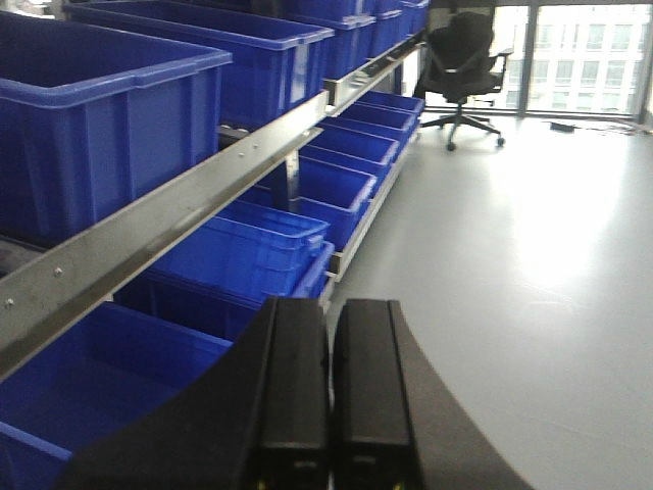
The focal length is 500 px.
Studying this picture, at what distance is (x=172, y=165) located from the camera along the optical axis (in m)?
0.715

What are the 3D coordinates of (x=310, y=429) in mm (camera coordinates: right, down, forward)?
(0, 31, 77)

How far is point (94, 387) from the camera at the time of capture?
114.1cm

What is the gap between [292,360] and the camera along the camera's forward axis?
0.093 metres

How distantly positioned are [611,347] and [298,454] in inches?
79.94

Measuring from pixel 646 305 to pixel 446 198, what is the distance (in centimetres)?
120.8

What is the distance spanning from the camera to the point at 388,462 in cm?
7.3

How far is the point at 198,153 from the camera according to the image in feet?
2.528

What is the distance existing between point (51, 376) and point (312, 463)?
4.119 ft

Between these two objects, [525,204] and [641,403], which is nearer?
[641,403]

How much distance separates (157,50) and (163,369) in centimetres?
69.1

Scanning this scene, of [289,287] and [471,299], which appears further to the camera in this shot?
[471,299]

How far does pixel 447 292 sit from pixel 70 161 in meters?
1.771

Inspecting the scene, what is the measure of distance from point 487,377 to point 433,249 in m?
0.814

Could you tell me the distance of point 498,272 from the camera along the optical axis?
220.5cm

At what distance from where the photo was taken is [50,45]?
815 mm

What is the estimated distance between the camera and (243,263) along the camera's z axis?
1174 mm

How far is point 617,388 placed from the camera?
1608 mm

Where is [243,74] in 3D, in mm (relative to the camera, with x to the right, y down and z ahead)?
(-128, -276, 937)

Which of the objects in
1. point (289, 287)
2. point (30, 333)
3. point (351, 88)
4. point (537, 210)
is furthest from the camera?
point (537, 210)

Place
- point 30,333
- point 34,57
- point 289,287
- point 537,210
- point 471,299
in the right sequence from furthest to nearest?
1. point 537,210
2. point 471,299
3. point 289,287
4. point 34,57
5. point 30,333

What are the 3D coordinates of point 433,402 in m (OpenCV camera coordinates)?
(0.019, 0.029, 0.082)

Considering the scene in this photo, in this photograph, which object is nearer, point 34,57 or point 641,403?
point 34,57
